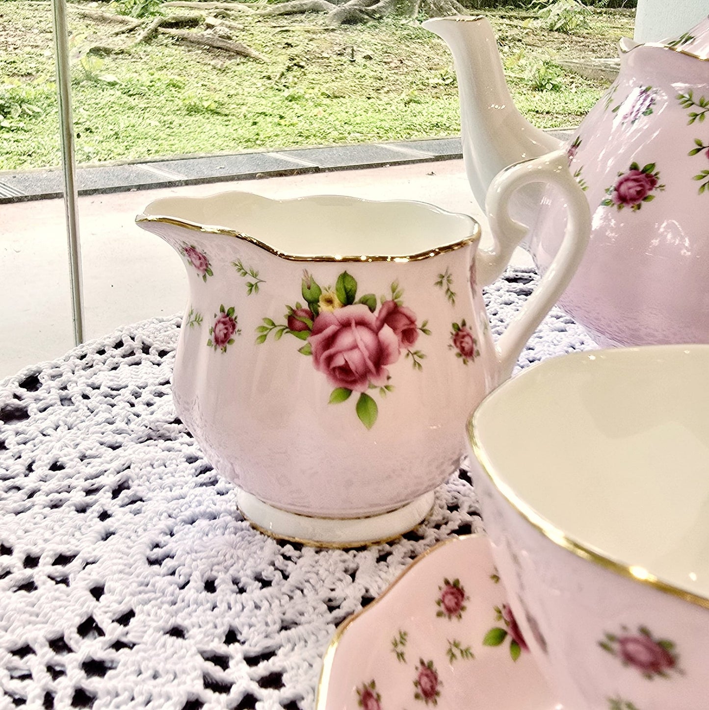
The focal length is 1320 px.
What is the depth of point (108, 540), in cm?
36.7
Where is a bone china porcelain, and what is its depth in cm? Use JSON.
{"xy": [343, 345], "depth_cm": 35.5}
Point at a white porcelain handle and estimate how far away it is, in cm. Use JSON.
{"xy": [514, 236], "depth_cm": 38.6}
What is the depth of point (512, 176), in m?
0.371
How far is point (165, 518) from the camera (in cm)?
37.7
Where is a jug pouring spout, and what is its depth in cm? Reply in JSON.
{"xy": [488, 109], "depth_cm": 47.1}
